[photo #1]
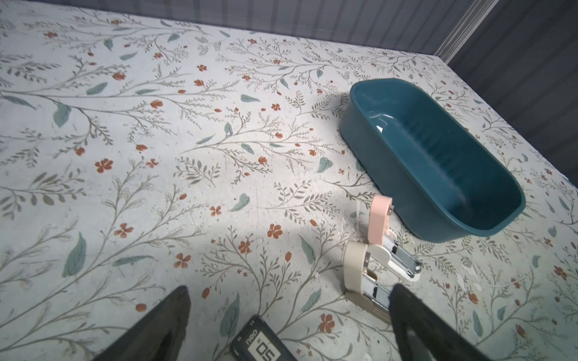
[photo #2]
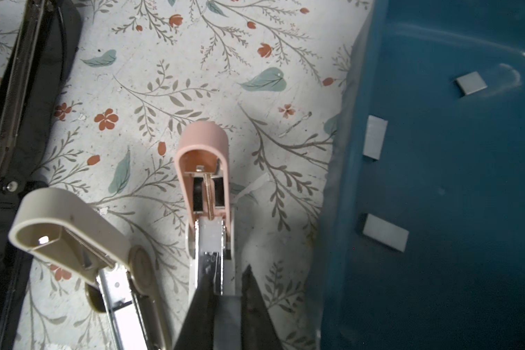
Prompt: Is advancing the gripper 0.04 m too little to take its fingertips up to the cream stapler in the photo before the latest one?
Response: yes

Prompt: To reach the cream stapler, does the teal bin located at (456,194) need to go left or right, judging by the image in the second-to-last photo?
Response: left

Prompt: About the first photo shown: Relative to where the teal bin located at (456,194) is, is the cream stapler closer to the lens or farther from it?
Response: closer

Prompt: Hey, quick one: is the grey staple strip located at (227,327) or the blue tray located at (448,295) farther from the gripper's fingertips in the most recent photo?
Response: the blue tray

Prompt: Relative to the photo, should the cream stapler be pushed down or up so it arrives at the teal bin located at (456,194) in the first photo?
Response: up

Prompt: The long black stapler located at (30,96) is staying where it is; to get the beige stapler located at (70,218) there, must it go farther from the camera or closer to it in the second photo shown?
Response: farther

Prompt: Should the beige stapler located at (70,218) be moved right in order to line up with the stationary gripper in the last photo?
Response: yes

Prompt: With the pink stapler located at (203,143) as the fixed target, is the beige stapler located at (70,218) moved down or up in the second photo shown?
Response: up

